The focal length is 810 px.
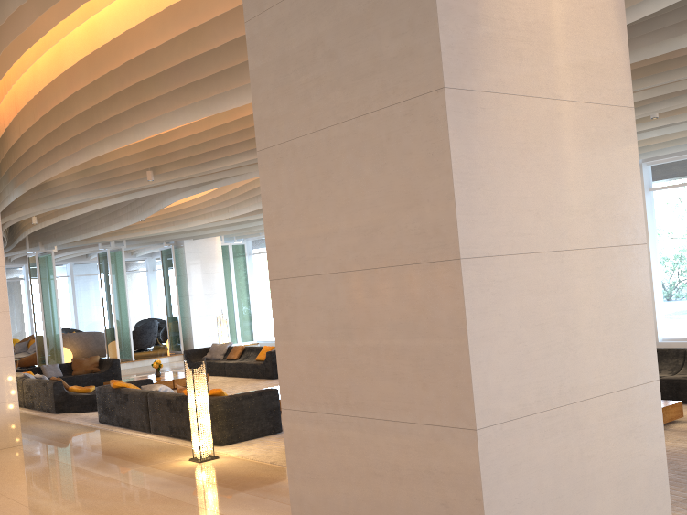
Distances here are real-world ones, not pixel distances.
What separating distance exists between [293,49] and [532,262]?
4.70ft

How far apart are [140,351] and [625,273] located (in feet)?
79.7

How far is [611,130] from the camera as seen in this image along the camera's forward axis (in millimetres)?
3634

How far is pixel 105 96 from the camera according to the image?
7595 mm

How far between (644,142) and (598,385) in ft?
38.1

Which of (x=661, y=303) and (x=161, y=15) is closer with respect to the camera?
(x=161, y=15)

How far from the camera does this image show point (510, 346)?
3093 mm

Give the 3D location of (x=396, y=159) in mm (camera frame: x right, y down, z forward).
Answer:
(206, -381, 3188)

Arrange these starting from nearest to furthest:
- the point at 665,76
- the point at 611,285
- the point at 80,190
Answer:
the point at 611,285, the point at 665,76, the point at 80,190

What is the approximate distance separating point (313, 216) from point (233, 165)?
7.45m

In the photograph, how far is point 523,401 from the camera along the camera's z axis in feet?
10.2

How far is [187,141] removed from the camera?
1041 cm

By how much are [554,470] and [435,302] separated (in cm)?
84

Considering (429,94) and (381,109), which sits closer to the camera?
(429,94)

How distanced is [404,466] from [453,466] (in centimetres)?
27

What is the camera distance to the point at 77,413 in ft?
45.2

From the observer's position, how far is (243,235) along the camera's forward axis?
82.6 feet

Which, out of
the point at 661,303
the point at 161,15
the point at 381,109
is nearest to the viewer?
the point at 381,109

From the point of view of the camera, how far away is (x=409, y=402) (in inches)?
126

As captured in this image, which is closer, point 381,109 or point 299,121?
point 381,109

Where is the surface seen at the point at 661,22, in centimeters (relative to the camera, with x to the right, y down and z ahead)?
(261, -192, 679)

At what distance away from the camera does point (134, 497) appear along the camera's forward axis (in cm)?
754

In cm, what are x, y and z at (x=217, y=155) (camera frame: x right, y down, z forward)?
(-164, -132, 1053)
